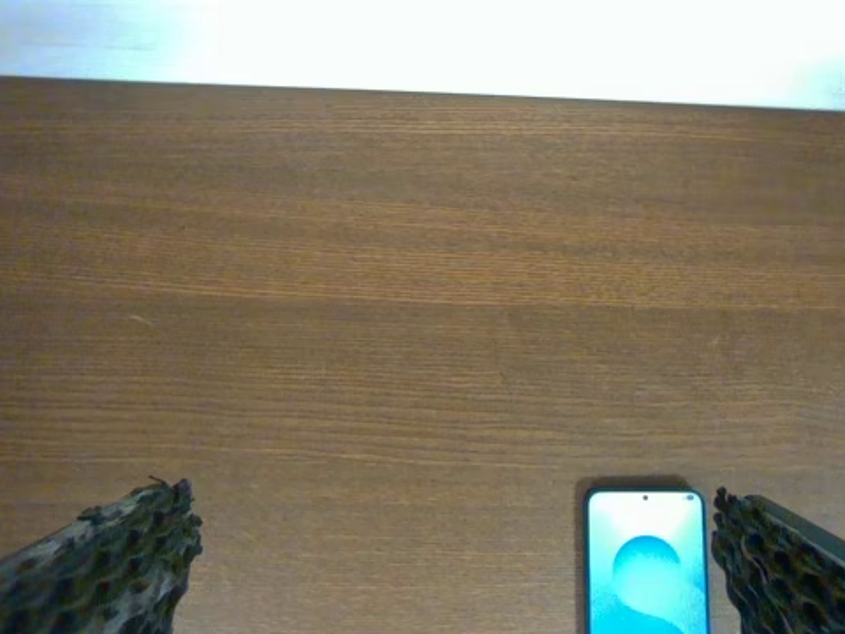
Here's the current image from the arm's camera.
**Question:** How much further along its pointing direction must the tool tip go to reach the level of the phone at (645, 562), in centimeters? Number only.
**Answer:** 17.9

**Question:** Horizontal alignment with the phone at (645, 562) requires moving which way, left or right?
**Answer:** right

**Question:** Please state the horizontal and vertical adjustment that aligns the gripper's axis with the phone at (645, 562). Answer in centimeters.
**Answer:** 11.0 right, 21.8 down

